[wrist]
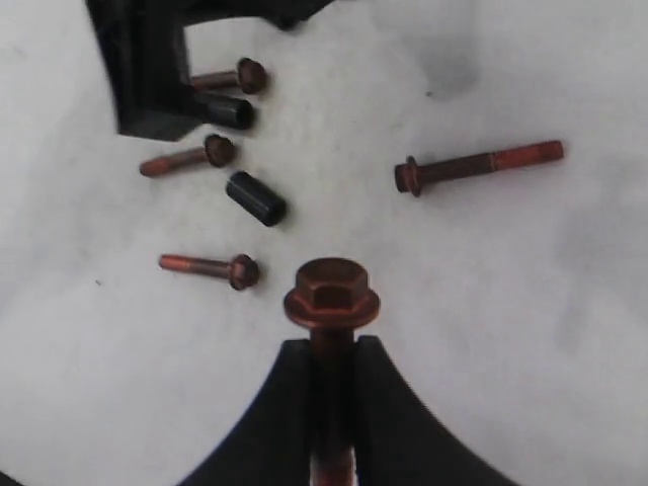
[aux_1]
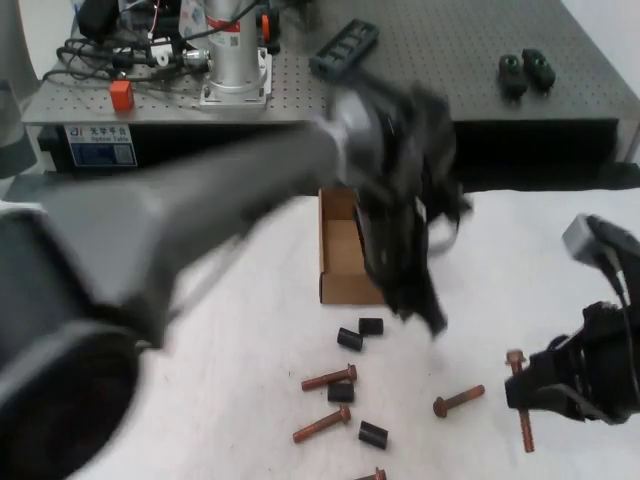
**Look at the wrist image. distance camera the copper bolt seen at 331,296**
95 mm

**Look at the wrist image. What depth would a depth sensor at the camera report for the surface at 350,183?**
277 mm

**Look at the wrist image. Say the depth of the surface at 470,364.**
241 mm

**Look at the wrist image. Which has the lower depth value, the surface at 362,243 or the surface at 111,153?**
the surface at 362,243

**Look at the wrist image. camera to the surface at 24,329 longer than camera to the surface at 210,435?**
yes

